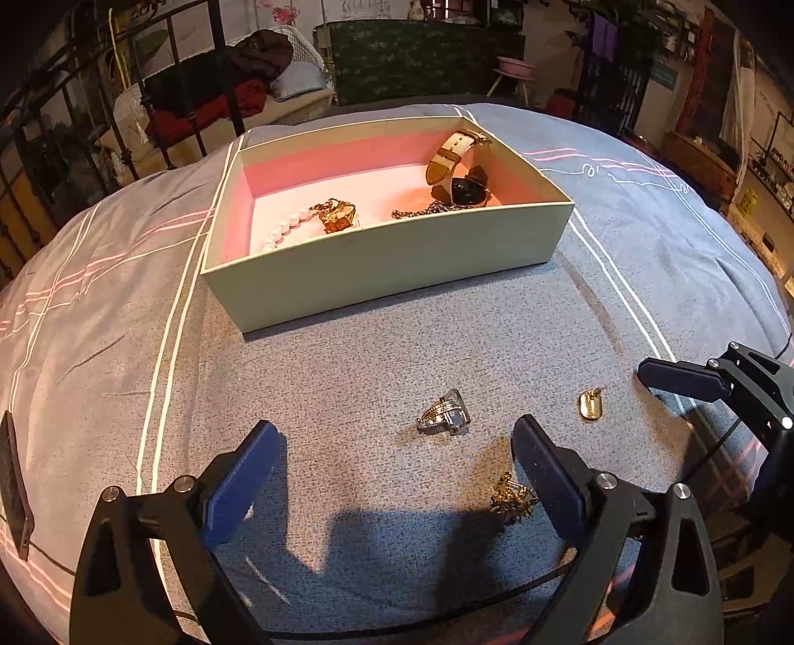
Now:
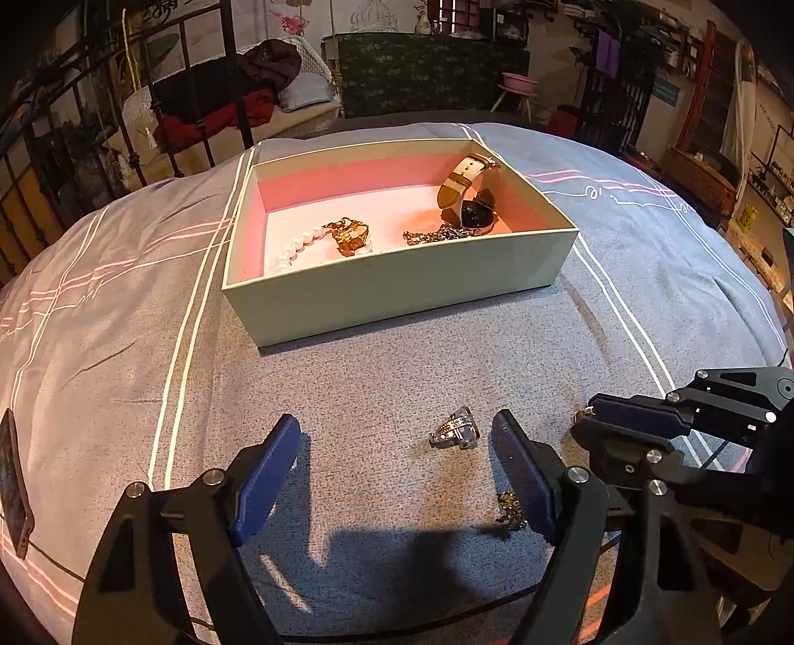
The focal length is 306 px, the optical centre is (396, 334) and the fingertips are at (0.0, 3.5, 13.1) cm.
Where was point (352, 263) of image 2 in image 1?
[334, 239]
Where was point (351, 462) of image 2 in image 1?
[335, 450]
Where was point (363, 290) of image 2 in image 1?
[348, 269]
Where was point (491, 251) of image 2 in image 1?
[481, 225]
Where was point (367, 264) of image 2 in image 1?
[350, 240]
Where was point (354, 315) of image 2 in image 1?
[340, 296]
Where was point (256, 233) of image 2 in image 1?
[241, 218]
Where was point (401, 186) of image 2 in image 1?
[390, 166]
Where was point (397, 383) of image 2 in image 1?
[383, 366]
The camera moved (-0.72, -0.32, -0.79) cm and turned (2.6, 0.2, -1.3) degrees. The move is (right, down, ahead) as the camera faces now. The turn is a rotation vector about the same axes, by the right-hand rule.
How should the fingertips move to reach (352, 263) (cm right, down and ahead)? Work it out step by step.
Match in image 1: (334, 239)
Lens distortion: too large to triangulate
Depth by eye ≈ 13.3 cm
Right of the camera = (x − centre x) × depth ÷ focal length = (352 − 396) × 13.3 ÷ 306 = -1.9 cm
Down from the camera = (y − centre y) × depth ÷ focal length = (263 − 334) × 13.3 ÷ 306 = -3.1 cm
Offset = (right, down, depth) − fingertips = (-1.9, -3.1, 13.3) − (0.0, 3.5, 13.1) = (-1.9, -6.6, 0.2) cm
Between the fingers? no
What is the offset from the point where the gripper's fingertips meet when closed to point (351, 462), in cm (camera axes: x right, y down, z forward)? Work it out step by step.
Match in image 1: (335, 450)
Lens distortion: small
Corrected for the turn = (335, 450) rotated by (-2.6, -0.2, 1.3) degrees = (330, 465)
Shift in x = 330 − 351 = -21 px
Pixels from centre = 330 − 396 = -66 px
Depth = (focal length × move right − pixels from centre × move ahead) ÷ shift = (306 × (-0.72) − (-66) × (-0.79)) ÷ (-21) = (-220.32 − 52.14) ÷ (-21) = -272.46 ÷ (-21) = 13.0 cm
Right of the camera ≈ -2.1 cm
Down from the camera ≈ 5.9 cm
Offset = (right, down, depth) − fingertips = (-2.1, 5.9, 13.0) − (0.0, 3.5, 13.1) = (-2.1, 2.4, -0.1) cm
Between the fingers? no
